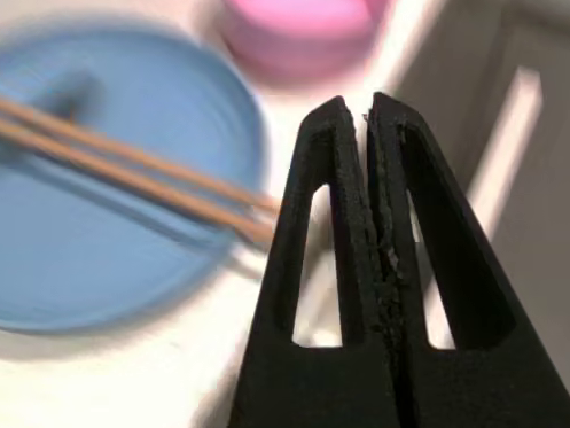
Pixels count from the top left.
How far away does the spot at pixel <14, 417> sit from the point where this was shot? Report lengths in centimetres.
Close to 34.5 cm.
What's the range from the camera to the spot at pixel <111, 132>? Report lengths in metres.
The spot at pixel <111, 132> sits about 0.443 m away.
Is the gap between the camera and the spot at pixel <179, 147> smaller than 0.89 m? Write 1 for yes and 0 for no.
1
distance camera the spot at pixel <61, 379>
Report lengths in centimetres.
Roughly 35.5 cm.
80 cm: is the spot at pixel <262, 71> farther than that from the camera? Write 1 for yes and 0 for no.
0
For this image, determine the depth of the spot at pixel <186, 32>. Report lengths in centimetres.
Estimated at 50.4 cm.
